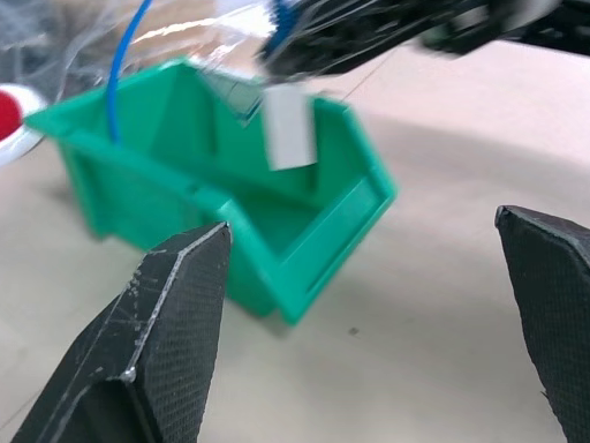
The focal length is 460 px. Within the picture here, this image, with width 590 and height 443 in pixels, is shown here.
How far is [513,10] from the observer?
15.9 centimetres

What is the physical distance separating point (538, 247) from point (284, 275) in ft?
0.479

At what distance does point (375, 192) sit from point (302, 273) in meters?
0.074

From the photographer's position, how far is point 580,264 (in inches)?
2.67

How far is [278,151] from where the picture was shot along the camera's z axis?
21.0cm

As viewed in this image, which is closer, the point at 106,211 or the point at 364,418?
the point at 364,418

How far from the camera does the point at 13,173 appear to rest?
351mm

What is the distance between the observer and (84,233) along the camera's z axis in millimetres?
294

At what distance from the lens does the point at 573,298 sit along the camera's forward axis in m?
0.069

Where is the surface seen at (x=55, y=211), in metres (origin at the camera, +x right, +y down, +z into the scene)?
(-0.160, -0.007, 0.314)

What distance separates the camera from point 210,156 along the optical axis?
32.0 cm

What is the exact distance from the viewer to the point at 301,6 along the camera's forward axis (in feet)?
0.546

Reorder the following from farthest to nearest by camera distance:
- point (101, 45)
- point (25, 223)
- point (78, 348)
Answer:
point (101, 45)
point (25, 223)
point (78, 348)

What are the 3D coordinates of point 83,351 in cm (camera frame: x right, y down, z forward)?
(-2.8, 1.7, 6.3)

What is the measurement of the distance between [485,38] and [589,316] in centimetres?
13.9

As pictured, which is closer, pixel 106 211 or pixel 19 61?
pixel 106 211

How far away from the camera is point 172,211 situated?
228 millimetres

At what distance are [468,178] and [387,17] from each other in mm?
207

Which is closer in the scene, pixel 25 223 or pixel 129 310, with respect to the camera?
pixel 129 310

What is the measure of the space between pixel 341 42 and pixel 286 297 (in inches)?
4.46

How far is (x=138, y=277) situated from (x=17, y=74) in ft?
1.433

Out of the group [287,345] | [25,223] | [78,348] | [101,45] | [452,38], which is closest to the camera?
[78,348]

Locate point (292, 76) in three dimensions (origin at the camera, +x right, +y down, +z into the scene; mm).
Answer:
(-1, -59, 182)
